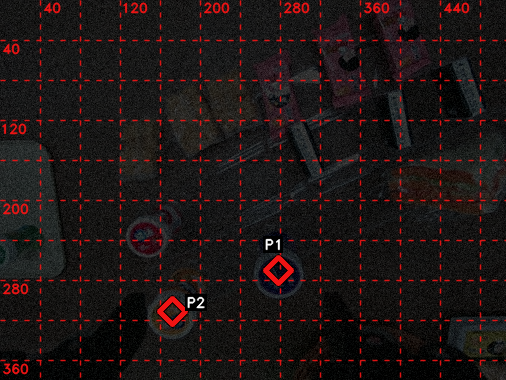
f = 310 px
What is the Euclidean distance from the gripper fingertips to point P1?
Point P1 is 0.185 m away.

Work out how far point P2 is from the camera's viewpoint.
I'd say 0.348 m.

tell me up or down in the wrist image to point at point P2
Down, in the image.

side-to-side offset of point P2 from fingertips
0.087 m left, approximately.

